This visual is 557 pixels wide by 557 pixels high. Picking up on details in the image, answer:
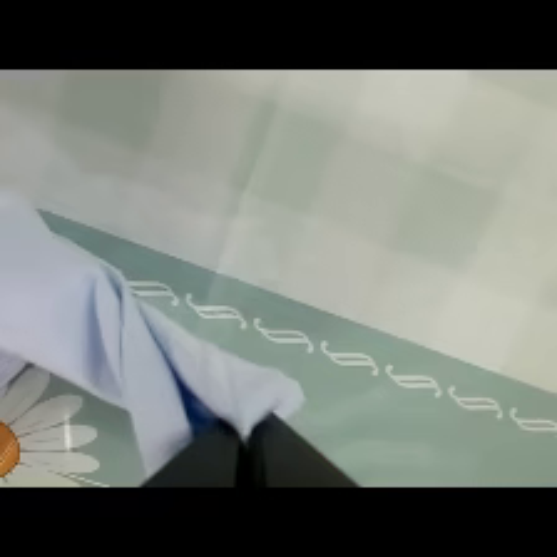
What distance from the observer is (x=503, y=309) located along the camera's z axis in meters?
0.287

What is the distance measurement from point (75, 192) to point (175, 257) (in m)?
0.054

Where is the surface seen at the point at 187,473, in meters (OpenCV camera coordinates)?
(-0.013, 0.040, 0.137)

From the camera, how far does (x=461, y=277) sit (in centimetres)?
28.1

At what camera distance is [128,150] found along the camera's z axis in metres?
0.258

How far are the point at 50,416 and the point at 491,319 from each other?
0.766ft

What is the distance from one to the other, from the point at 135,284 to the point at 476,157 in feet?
0.558

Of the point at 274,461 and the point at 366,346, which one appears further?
the point at 366,346

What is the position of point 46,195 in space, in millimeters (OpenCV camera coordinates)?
(-90, -53, 264)

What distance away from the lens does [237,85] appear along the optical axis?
9.79 inches

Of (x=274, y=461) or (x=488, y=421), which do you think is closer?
(x=274, y=461)

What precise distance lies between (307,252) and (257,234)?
0.084 feet

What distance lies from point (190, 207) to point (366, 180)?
0.083 m

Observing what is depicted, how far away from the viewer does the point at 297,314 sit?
28.7 cm

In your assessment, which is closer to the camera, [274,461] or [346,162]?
[274,461]

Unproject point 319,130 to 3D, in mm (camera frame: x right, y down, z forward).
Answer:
(35, -81, 256)

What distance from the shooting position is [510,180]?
0.265m

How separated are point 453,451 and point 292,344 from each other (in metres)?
0.113

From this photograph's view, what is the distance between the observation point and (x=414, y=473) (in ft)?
1.053

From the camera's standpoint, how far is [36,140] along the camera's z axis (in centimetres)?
25.5

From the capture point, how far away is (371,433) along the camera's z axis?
1.023 feet
